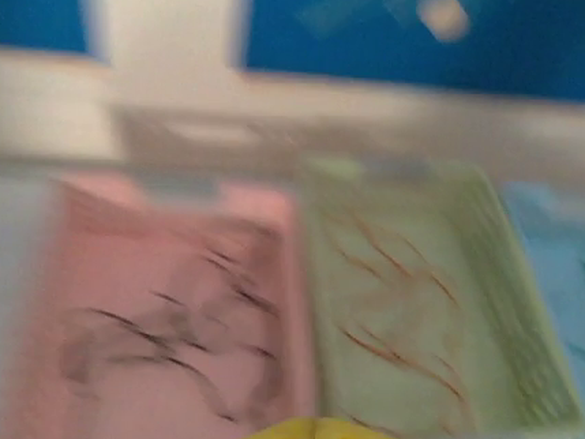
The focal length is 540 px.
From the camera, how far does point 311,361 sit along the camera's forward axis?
1.411ft

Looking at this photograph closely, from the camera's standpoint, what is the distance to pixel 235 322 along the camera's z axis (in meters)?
0.504

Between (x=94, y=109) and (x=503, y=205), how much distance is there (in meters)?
0.443

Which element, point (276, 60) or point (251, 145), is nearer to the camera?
point (276, 60)

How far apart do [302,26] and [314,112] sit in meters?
0.105

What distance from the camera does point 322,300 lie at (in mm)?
444

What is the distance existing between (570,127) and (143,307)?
0.531 m

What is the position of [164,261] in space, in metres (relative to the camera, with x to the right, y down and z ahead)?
(-0.127, 0.042, 0.533)

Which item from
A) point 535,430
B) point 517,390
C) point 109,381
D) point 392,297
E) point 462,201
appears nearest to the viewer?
point 535,430

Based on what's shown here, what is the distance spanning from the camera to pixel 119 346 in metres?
0.471

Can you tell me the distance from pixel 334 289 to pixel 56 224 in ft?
0.877

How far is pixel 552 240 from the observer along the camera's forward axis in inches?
25.19

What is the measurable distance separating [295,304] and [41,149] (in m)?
0.342

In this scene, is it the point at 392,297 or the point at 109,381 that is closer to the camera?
the point at 109,381

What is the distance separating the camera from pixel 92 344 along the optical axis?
468 millimetres

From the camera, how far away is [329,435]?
0.081m

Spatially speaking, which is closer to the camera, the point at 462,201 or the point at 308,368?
the point at 308,368

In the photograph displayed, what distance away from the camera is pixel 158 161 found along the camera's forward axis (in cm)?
62.1

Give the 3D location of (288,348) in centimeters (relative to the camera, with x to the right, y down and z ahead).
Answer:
(-0.3, 11.7, 48.0)

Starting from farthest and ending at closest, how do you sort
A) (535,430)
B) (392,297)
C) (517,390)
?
(392,297), (517,390), (535,430)

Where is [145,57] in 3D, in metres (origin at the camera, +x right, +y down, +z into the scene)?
(-0.138, -0.152, 0.516)

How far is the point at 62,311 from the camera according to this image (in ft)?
1.546

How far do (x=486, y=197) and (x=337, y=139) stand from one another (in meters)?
0.177
